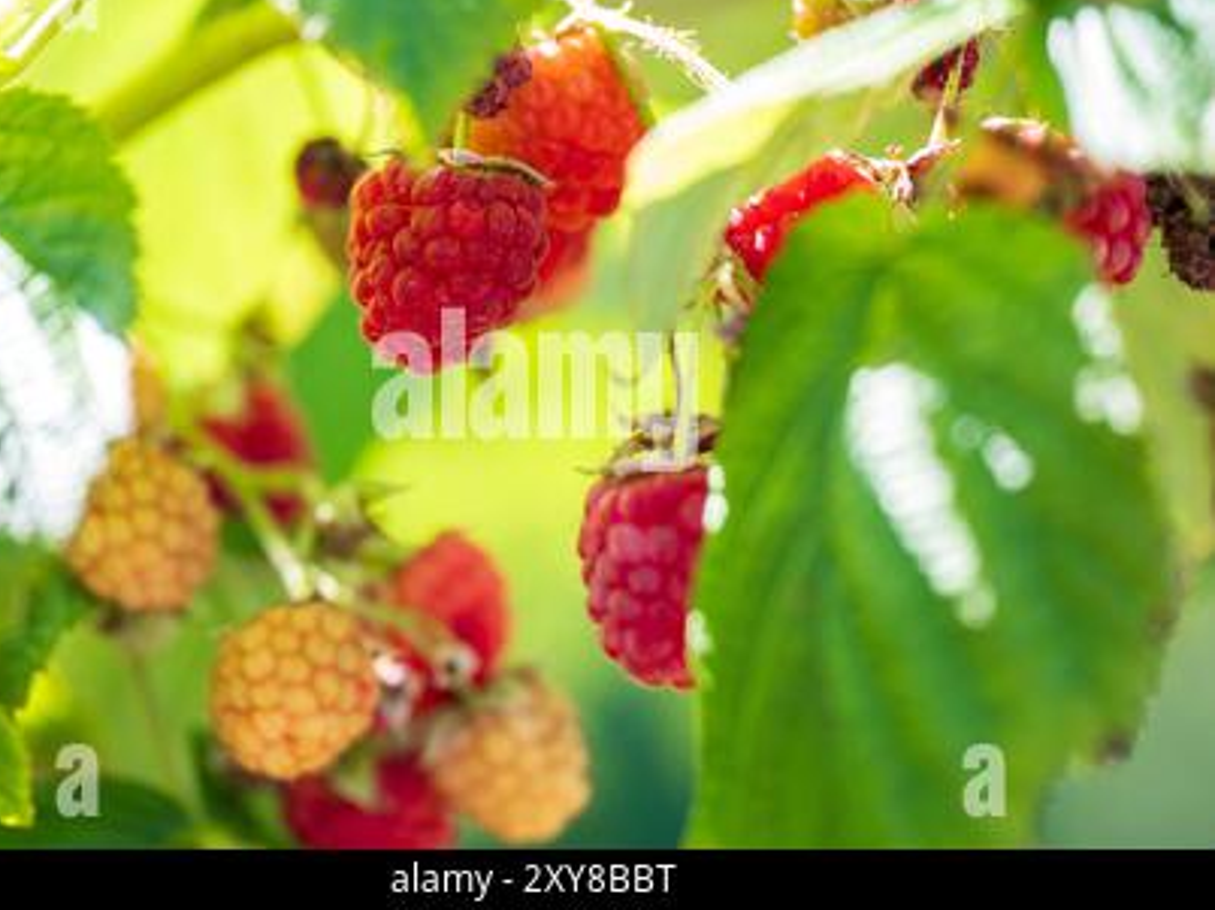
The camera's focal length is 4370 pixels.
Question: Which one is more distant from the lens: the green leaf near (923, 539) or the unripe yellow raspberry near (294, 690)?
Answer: The unripe yellow raspberry

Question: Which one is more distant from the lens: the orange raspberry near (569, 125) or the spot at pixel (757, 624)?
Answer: The orange raspberry near (569, 125)

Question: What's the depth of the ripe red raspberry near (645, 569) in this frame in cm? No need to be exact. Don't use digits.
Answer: Forty centimetres

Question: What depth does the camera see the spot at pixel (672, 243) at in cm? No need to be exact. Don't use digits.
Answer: Thirty-six centimetres

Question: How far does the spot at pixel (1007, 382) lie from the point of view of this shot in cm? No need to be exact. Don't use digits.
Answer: Thirty-five centimetres

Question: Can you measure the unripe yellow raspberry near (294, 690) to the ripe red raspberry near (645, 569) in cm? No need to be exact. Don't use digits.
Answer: Eight centimetres

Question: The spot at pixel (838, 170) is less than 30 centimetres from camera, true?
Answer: No

